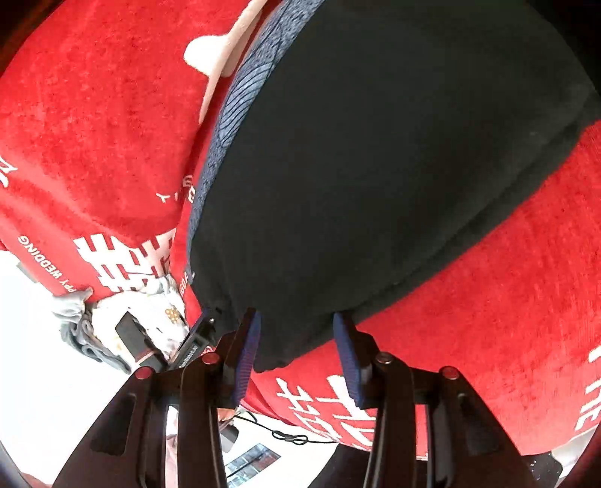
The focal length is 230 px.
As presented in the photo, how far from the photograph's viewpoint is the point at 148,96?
15.1 centimetres

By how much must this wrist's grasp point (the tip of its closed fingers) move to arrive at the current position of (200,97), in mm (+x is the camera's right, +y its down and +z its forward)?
(-103, -200, 51)

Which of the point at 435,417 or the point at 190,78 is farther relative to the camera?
the point at 190,78

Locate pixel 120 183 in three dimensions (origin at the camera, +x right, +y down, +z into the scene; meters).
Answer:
(-0.258, -0.105, 0.247)

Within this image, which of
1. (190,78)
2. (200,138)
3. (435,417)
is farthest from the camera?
(200,138)

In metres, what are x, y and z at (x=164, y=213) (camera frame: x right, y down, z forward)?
(-0.242, -0.077, 0.359)

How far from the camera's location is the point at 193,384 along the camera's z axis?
6.2 cm

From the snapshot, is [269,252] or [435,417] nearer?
[435,417]

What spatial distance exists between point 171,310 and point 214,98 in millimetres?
552

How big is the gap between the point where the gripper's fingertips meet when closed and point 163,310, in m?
0.585

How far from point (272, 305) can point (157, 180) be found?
257 mm

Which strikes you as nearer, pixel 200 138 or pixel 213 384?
pixel 213 384

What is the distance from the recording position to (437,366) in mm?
105

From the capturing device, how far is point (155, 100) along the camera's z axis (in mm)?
160

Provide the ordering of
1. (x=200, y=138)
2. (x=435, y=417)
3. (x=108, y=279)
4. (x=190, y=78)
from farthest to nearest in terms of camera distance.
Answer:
(x=108, y=279) → (x=200, y=138) → (x=190, y=78) → (x=435, y=417)

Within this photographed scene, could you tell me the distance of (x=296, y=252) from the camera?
150mm

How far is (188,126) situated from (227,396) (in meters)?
0.266

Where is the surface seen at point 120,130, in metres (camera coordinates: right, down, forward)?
(-0.202, -0.142, 0.172)

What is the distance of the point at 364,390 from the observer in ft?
0.231

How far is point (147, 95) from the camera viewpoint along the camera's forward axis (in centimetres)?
15.0

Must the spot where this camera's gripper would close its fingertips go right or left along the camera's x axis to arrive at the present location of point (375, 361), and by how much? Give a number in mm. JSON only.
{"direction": "right", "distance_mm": 28}

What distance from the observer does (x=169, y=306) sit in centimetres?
55.6

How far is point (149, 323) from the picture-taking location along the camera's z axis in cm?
56.1

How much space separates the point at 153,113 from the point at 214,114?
71mm

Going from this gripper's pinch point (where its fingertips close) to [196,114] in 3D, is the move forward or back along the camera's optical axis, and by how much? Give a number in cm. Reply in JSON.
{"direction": "forward", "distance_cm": 7.0}

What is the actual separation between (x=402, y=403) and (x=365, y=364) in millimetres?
24

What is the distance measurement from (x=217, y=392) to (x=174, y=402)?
0.065 feet
